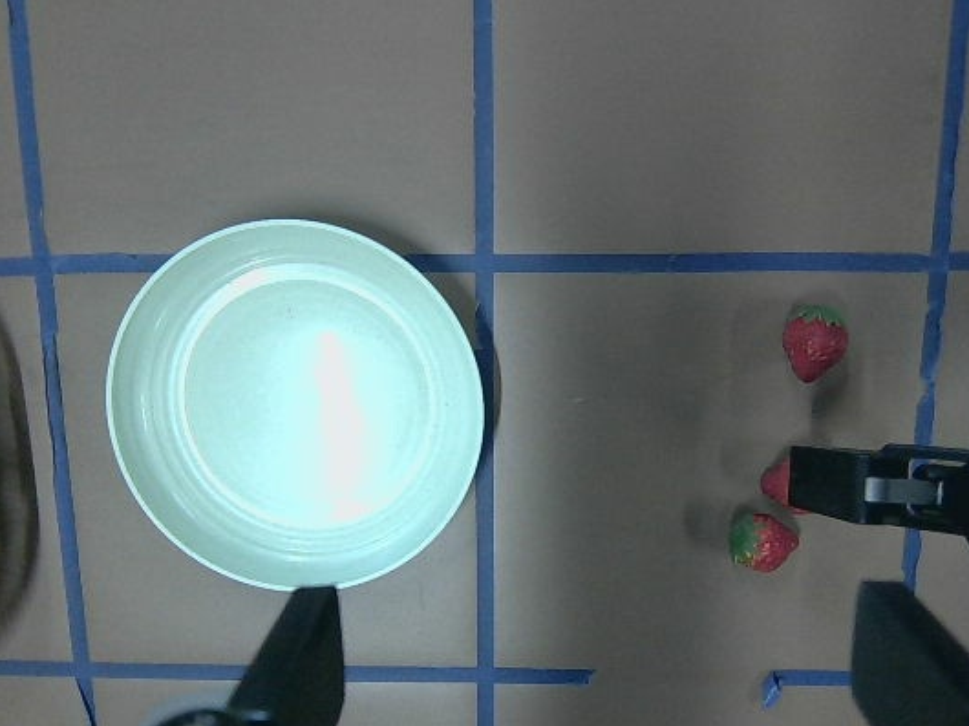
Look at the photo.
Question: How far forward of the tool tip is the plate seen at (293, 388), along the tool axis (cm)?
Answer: 30.4

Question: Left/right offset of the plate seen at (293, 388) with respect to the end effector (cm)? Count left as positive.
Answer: 14.9

